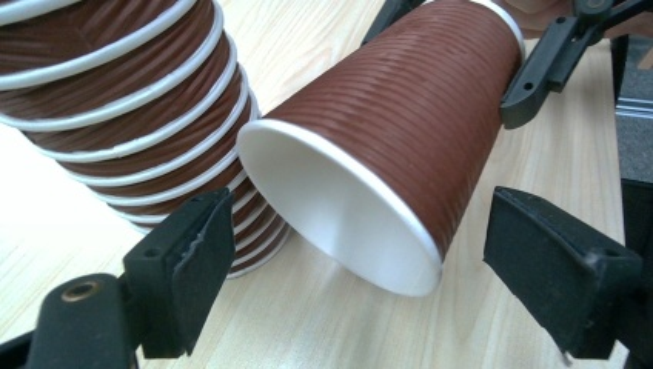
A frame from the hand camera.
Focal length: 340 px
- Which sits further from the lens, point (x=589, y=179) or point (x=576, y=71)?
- Point (x=576, y=71).
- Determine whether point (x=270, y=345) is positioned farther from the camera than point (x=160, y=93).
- Yes.
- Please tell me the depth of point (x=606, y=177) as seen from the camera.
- 214 millimeters.
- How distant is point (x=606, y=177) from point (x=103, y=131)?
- 275 millimeters.
